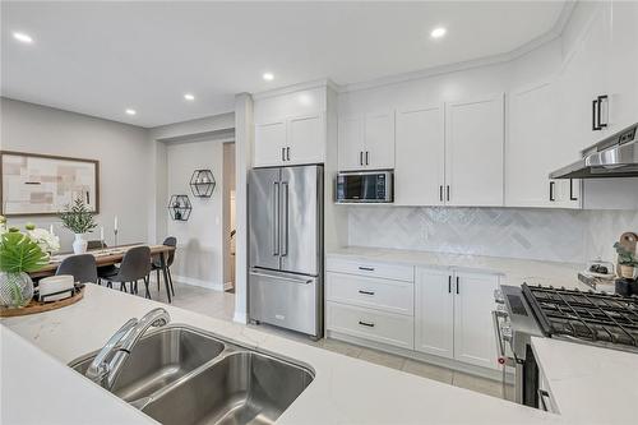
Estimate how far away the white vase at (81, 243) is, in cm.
346.7
